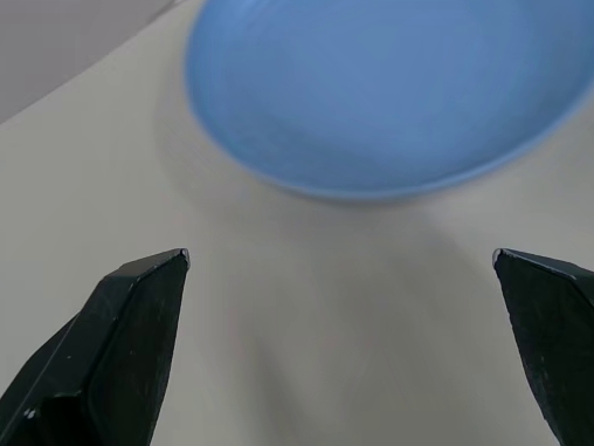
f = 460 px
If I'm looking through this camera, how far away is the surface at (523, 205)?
The camera is 0.171 metres from the surface at (523, 205).
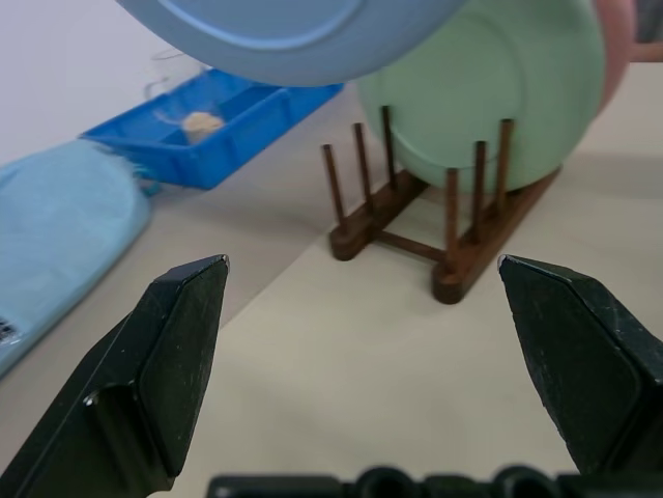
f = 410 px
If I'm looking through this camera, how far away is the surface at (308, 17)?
The camera is 0.168 metres from the surface at (308, 17).
